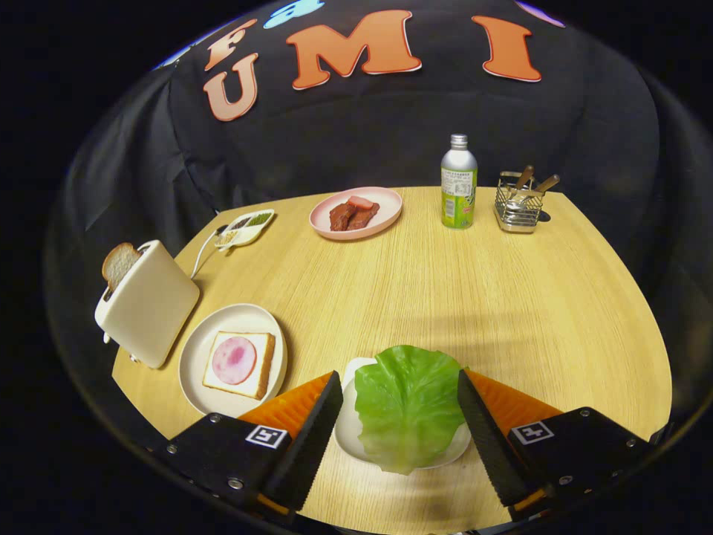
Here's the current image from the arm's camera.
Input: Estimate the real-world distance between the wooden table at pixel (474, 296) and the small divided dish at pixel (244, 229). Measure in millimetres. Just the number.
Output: 575
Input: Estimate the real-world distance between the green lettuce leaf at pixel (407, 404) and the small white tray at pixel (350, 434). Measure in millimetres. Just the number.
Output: 78
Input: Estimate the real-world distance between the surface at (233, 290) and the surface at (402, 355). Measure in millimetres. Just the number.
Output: 368
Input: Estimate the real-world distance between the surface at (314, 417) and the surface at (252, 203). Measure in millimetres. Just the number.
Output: 1130
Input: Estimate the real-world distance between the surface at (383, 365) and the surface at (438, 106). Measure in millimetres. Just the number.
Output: 650
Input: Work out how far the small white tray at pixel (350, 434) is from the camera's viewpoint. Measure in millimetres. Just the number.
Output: 190
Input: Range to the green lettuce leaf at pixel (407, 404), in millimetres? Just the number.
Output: 175
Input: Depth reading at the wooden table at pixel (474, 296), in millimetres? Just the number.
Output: 292
